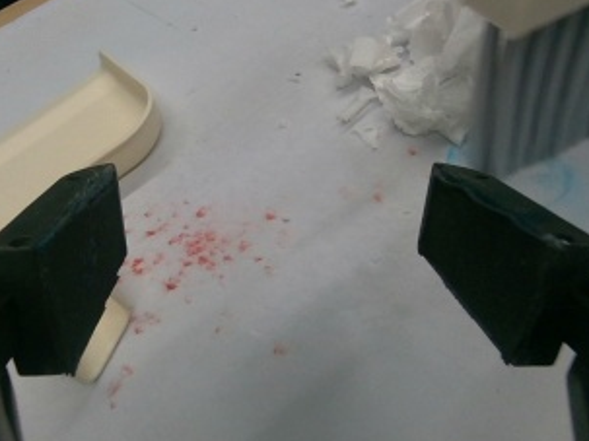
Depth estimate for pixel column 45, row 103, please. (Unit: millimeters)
about 255 mm

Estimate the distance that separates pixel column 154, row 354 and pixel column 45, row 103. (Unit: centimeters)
about 19.7 cm

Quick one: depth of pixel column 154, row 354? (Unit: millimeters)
about 150 mm

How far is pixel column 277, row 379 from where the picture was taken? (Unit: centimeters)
about 14.0 cm

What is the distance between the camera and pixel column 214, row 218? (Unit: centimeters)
about 18.3 cm

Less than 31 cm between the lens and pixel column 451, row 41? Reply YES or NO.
YES

